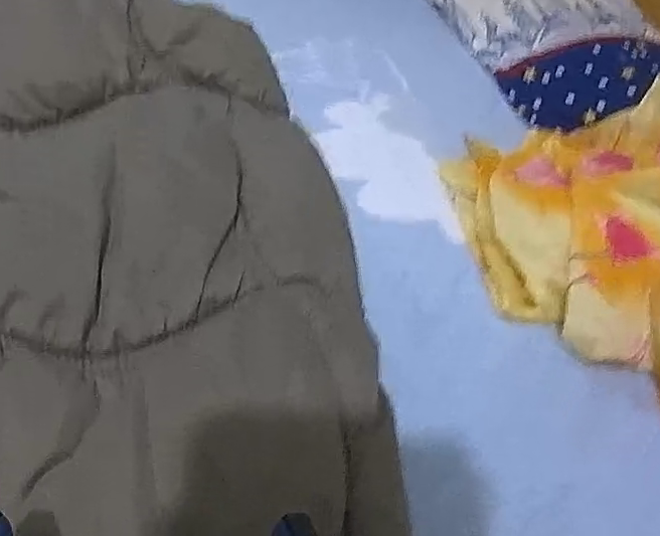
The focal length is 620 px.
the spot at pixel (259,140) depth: 224 millimeters
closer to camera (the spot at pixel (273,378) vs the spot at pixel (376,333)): the spot at pixel (273,378)
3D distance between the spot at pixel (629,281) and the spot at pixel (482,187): 120 millimeters
